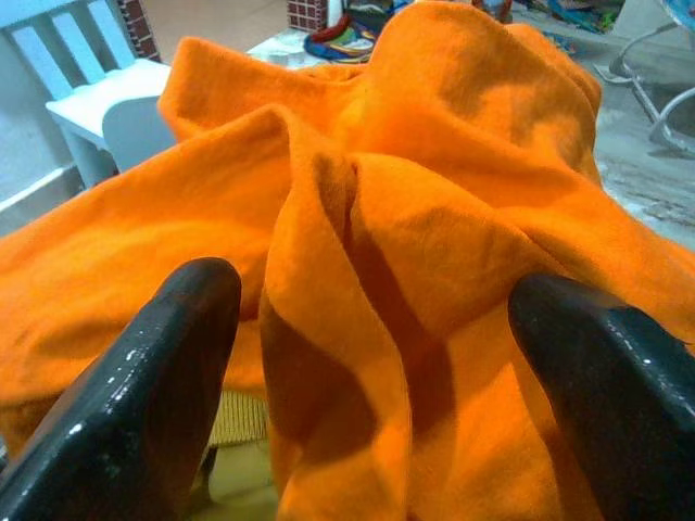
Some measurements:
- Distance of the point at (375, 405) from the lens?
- Depth: 9.6 cm.
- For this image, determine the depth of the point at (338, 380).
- Roughly 9.7 cm from the viewpoint.
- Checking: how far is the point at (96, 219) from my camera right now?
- Around 11.9 cm.
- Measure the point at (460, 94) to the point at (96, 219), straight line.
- They're about 10.3 cm apart.
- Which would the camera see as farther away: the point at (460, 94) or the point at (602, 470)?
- The point at (460, 94).
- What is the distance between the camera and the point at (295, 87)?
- It's about 14.2 cm away.
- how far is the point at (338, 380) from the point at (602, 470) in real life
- Roughly 5.1 cm.
